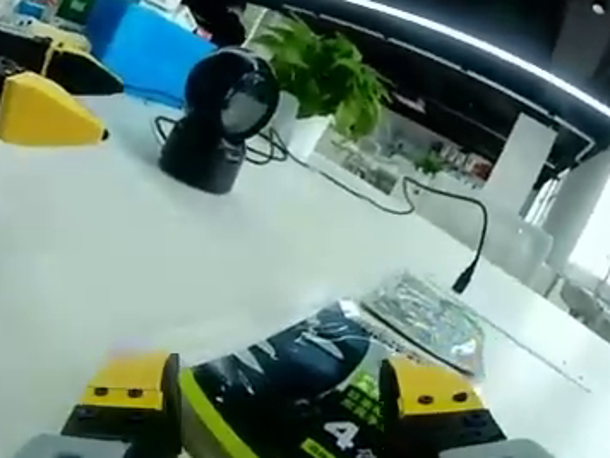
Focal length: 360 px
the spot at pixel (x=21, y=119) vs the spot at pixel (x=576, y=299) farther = The spot at pixel (x=576, y=299)
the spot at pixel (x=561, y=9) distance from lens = 203.7cm
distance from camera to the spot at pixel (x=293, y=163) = 73.9cm
